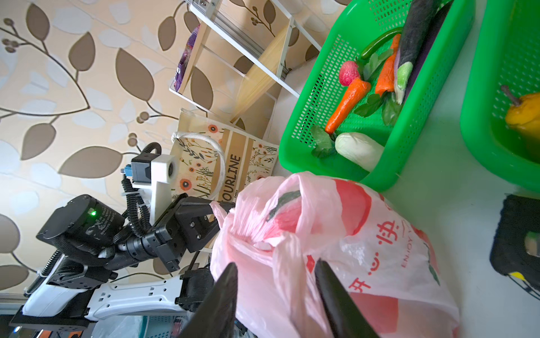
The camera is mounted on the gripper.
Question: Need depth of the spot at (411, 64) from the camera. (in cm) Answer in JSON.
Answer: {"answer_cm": 28.0}

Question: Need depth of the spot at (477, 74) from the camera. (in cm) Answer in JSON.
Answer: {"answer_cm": 17.5}

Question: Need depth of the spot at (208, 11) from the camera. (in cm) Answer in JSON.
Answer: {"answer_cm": 35.3}

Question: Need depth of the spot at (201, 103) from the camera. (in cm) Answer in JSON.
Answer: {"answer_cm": 73.1}

